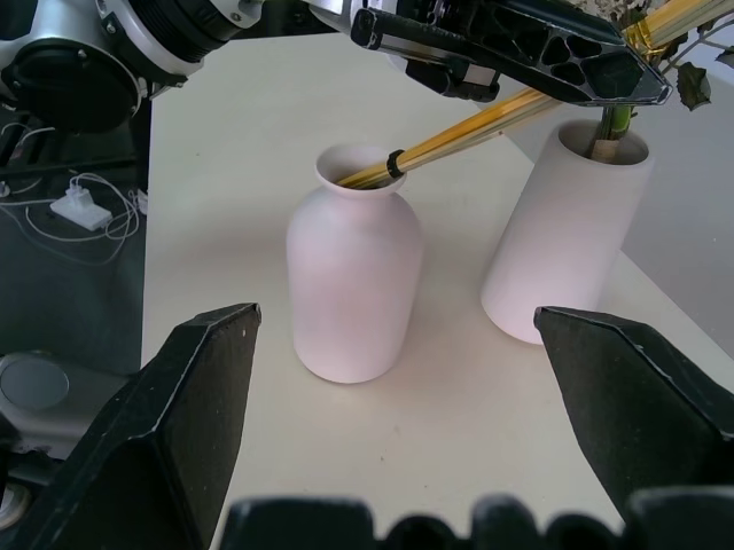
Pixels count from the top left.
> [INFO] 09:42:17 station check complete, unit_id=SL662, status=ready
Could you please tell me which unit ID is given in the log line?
SL662
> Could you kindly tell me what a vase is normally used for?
It is normally used for holding and displaying flowers or decorative stems.
> How far off is point x=329, y=328 from whoever took this picture? I need it in centimeters. Leave out the unit.
25.8
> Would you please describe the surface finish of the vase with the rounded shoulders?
Plain, smooth and matte
> what is distance of the taller white vase seen at x=561, y=229 to the camera
I need it in centimeters. Leave out the unit.
26.5
> Looking at this photo, what's the depth of point x=161, y=394? I need it in centimeters. Leave out the unit.
6.2
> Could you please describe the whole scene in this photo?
Two pale vases stand on a white tabletop, and another black gripper reaches in from the top, near a bundle of yellowish sticks in one of them. The other vase holds some stems with dried leaves. Dark gripper fingers frame the lower part of the view, and white cables lie on the dark floor to the left.
